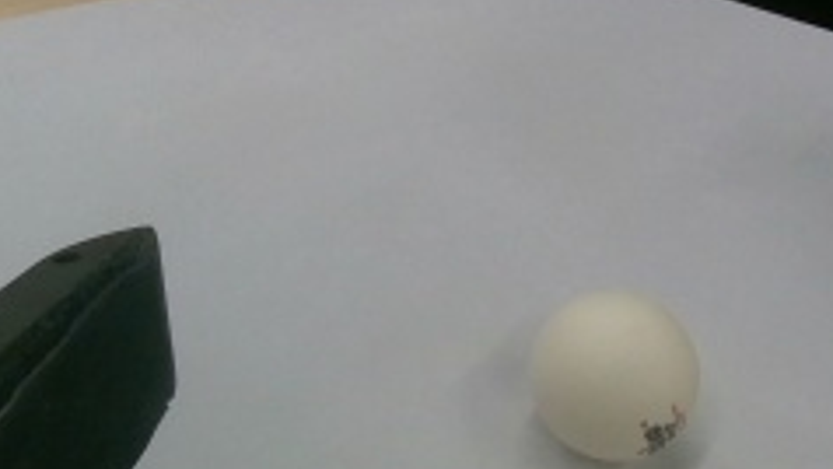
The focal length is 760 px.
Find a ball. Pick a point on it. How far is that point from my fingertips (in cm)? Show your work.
Where the fingertips would meet: at (516, 257), depth ≈ 11.4 cm
Ball: at (617, 376), depth ≈ 16.6 cm
Forward = object depth - fingertip depth = 16.6 - 11.4 = 5.2 cm
Right of the fingertips ≈ 2.7 cm
Down from the fingertips ≈ 2.9 cm
Straight-line distance = √(forward² + right² + down²) = √(5.2² + 2.7² + 2.9²) = 6.5 cm
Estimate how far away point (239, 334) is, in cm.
21.0
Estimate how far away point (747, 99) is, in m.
0.369
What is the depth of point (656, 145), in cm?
32.3
